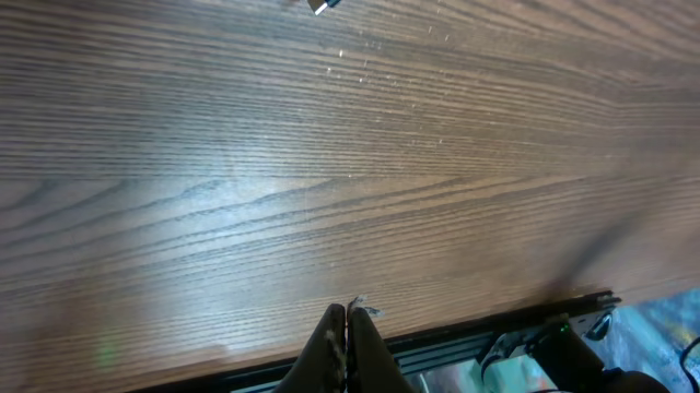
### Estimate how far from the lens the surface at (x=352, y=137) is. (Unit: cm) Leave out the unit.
22

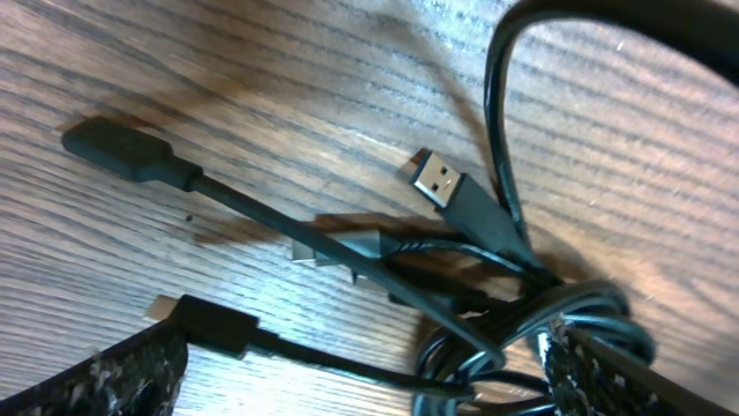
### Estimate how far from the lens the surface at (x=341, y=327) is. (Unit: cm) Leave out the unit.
14

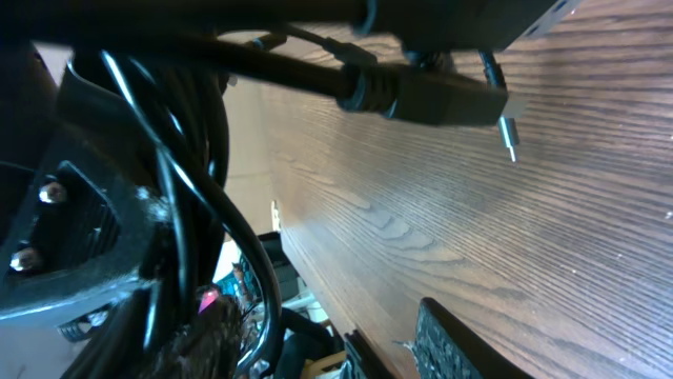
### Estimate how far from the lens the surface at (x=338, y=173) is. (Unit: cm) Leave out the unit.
43

